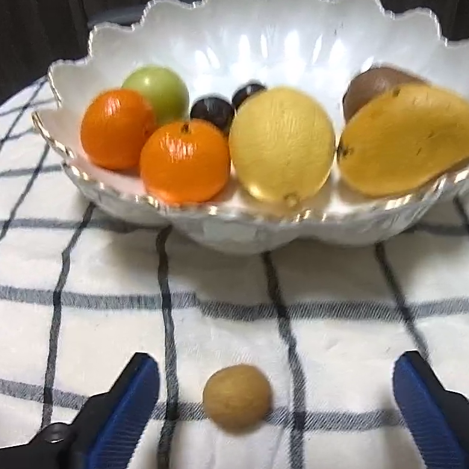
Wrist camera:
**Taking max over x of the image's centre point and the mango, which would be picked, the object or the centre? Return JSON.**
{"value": "the object"}

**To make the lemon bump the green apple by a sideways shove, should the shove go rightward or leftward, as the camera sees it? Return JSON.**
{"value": "leftward"}

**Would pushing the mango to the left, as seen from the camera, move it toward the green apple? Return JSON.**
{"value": "yes"}

